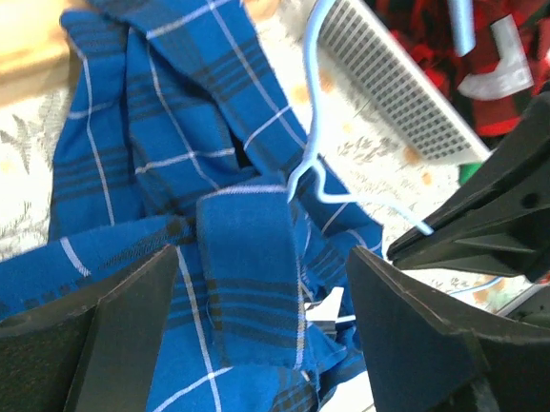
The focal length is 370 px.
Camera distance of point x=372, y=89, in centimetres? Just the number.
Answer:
47.9
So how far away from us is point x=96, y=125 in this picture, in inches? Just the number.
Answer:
13.2
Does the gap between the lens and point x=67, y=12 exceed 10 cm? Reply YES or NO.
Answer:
YES
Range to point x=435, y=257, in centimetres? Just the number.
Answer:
22.4
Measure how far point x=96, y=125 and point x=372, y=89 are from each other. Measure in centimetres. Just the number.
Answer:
33.2
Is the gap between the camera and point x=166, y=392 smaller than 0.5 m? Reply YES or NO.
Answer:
YES
